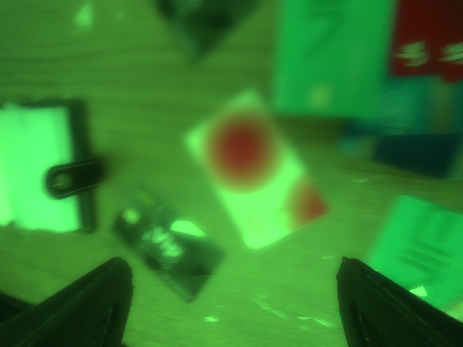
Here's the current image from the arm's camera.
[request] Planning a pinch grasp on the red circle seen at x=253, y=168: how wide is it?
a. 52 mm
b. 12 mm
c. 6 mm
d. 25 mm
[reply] a
